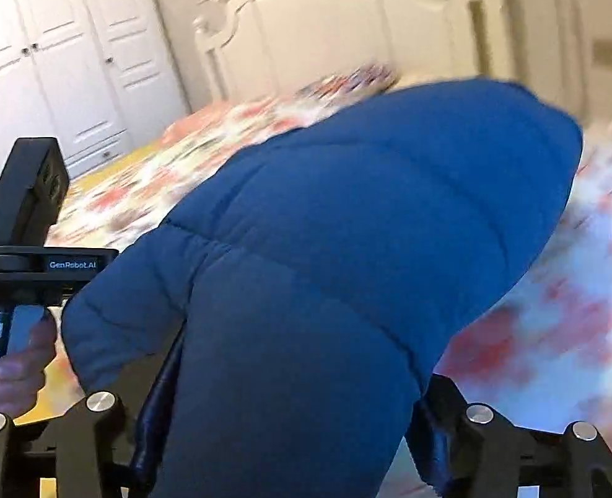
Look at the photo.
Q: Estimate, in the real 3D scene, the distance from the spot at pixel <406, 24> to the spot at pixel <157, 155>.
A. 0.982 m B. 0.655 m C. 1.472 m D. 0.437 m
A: A.
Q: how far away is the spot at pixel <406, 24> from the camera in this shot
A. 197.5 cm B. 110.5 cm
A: B.
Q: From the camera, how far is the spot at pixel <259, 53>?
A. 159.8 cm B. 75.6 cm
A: A.
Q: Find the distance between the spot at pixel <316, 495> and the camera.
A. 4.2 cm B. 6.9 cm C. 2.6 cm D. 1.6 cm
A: B.
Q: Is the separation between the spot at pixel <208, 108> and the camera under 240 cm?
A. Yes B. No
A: A.
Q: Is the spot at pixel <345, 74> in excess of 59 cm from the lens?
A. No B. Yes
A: B.
